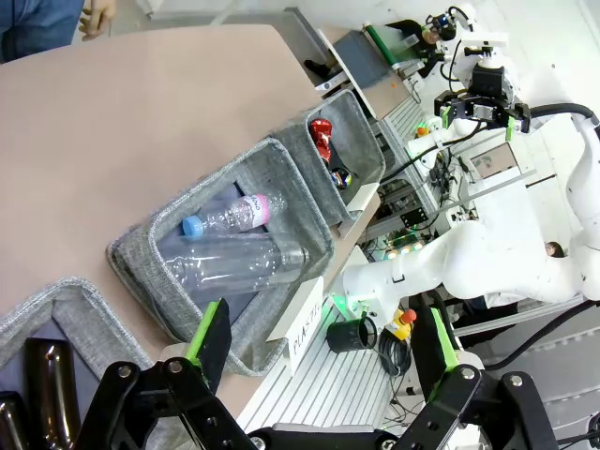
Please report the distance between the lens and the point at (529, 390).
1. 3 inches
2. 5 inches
1
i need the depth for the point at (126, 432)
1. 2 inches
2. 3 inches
2
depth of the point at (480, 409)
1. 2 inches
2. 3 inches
2
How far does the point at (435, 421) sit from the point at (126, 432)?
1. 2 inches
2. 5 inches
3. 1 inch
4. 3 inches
4
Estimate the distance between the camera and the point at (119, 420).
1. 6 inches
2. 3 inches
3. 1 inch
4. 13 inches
2
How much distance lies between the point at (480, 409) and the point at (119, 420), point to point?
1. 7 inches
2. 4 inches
2
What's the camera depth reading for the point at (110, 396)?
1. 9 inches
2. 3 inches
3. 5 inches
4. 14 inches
2
